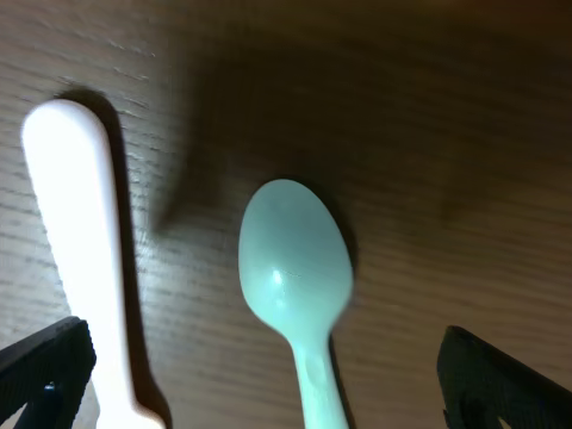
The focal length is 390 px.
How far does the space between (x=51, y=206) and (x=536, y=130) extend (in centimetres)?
13.8

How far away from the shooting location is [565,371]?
5.89 inches

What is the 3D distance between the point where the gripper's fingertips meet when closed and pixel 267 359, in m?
0.05

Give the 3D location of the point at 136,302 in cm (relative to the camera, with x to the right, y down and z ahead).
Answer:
(-5.0, 2.9, 12.5)

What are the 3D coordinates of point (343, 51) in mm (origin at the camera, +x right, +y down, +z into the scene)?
(15, -42, 101)

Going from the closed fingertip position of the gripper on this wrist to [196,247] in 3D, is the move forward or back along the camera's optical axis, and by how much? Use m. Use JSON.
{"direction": "forward", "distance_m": 0.024}

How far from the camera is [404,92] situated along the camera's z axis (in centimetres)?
10.6

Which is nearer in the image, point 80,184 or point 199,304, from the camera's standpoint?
point 80,184

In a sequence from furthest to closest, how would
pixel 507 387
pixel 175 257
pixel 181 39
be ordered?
1. pixel 175 257
2. pixel 181 39
3. pixel 507 387

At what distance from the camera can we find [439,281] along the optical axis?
0.13 metres

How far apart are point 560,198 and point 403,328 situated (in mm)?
63

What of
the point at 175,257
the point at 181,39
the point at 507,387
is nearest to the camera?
the point at 507,387

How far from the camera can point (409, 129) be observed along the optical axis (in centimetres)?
11.0

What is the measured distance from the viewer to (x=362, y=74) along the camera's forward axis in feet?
0.34

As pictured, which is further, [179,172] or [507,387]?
[179,172]

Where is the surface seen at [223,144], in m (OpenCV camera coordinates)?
(-0.018, -0.019, 0.107)

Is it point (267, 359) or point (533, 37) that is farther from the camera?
point (267, 359)

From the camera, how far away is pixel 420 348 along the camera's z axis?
141 millimetres

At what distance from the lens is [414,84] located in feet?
0.34

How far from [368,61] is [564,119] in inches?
2.29

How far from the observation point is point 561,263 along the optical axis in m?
0.13

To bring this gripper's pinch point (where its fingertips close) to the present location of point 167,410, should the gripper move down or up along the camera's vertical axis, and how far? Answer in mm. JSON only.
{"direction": "down", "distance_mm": 41}

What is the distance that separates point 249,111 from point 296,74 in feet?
0.05

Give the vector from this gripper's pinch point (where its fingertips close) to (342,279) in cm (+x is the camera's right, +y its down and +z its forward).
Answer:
(2.4, -1.5, 2.4)

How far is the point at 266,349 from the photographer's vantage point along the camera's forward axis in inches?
5.38
